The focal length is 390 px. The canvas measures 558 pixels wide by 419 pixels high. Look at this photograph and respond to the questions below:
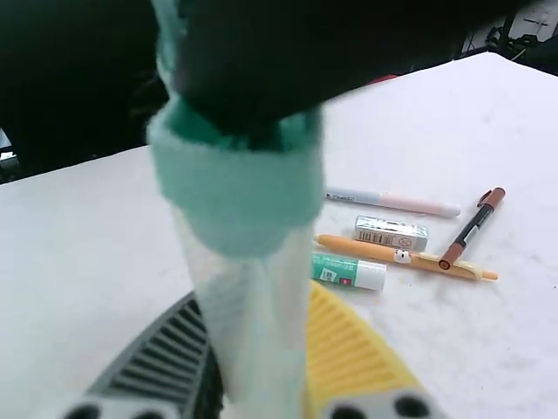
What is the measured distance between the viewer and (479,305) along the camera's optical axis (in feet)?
0.934

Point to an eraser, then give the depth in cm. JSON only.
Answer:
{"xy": [391, 232], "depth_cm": 32.8}

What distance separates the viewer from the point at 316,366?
0.094 metres

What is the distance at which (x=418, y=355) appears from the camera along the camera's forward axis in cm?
25.7

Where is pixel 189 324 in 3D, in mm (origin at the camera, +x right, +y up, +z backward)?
(-23, -30, -103)

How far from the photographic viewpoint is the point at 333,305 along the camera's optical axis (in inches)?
4.47

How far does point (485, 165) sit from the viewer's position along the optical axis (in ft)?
1.396

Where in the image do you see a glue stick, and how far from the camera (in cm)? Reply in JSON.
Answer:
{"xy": [349, 271], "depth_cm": 29.6}

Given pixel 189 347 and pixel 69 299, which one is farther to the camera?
pixel 69 299

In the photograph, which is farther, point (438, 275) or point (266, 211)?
point (438, 275)

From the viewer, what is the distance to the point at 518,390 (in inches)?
9.23

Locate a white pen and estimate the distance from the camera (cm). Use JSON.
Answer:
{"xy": [392, 203], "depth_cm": 37.0}

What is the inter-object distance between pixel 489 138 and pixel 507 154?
0.038 metres

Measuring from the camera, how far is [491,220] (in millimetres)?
356

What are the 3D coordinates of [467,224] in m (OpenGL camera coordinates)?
(0.161, -0.013, -0.336)

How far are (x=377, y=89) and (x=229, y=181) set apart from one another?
591 mm

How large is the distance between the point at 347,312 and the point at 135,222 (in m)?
0.305

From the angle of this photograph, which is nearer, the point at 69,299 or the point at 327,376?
the point at 327,376

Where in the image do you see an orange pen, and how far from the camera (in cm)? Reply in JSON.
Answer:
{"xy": [405, 258], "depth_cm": 31.7}

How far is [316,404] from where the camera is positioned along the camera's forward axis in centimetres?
8.4

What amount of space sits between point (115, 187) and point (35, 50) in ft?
0.682

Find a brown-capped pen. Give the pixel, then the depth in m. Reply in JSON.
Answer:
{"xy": [471, 229], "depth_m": 0.328}
